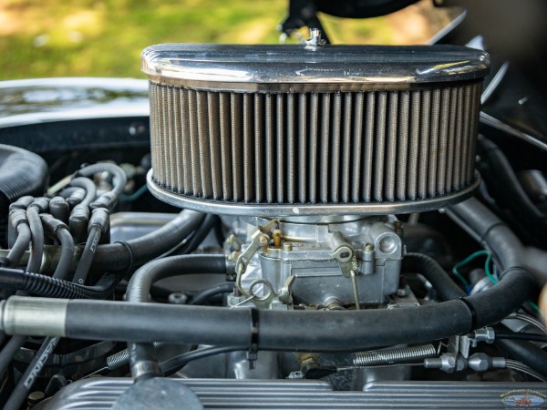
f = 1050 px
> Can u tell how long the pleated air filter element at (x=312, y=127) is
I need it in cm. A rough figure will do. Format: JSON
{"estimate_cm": 30}
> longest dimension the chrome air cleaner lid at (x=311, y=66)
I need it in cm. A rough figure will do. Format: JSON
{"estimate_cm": 32}
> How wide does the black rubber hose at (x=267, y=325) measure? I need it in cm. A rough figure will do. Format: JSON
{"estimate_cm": 3}
